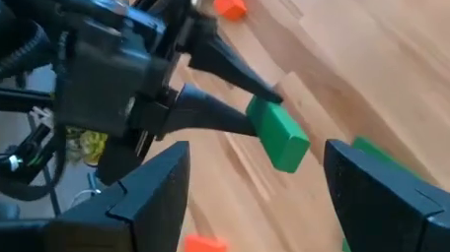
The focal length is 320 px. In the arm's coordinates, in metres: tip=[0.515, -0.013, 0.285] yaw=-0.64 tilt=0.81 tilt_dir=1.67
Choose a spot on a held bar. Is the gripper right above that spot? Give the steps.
Held bar: at (280, 136)
Spot straight below the gripper: (396, 161)
Offset right in the image ≈ -0.024 m
Offset up in the image ≈ 0.012 m
Image right, in the arm's axes = (cos(yaw), sin(yaw)) = (cos(-0.64), sin(-0.64)) = (0.802, -0.597)
Image up, in the arm's axes = (-sin(yaw), cos(yaw)) = (0.597, 0.802)
Move = offset right * image right + offset up * image up = -0.024 * (0.802, -0.597) + 0.012 * (0.597, 0.802) = (-0.012, 0.024) m
Goal = tip + move = (0.515, -0.013) + (-0.012, 0.024) = (0.503, 0.011) m
Length of the move = sqrt((-0.012)^2 + 0.024^2) = 0.027 m
Lined up (within 0.02 m)? 0.027 >= 0.02, so no
